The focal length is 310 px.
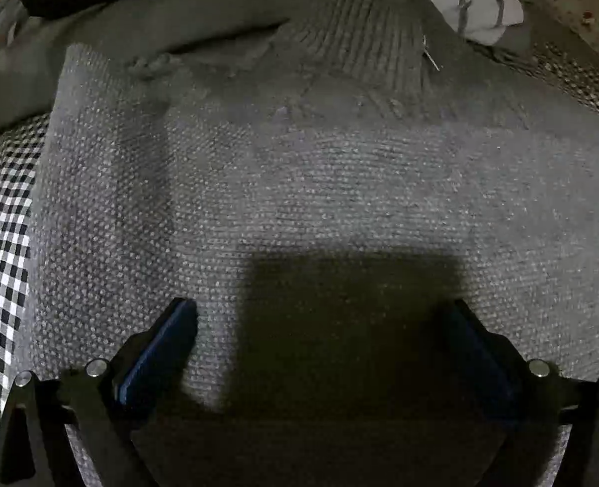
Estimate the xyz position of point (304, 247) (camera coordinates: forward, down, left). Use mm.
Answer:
(119, 2, -2)

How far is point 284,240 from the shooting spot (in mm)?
121

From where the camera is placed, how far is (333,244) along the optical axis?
12.0cm

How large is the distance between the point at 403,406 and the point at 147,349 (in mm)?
89

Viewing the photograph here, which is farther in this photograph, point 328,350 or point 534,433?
point 328,350

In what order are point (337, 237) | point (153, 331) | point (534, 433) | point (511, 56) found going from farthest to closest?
point (511, 56)
point (337, 237)
point (153, 331)
point (534, 433)

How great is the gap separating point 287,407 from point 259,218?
7.5 centimetres

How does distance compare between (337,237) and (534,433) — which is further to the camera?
(337,237)

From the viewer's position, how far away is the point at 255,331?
110 millimetres

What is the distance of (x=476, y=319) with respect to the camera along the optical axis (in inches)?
3.50

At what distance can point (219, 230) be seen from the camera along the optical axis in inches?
4.81

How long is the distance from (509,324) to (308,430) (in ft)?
0.30

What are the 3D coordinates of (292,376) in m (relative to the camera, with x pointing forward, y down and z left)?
(0.103, 0.048, 0.003)

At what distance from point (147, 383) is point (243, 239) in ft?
0.22

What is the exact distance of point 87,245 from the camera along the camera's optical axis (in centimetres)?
9.8

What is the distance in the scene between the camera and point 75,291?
9.1 centimetres

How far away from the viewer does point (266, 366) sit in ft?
0.34

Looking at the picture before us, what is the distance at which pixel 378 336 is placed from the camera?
0.358 ft

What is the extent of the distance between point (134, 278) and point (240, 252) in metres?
0.04

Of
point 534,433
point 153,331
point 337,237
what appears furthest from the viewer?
point 337,237

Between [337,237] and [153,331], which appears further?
[337,237]

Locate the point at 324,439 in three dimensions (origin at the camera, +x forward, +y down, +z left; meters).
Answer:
(0.091, 0.069, -0.008)

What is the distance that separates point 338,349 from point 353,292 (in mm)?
23
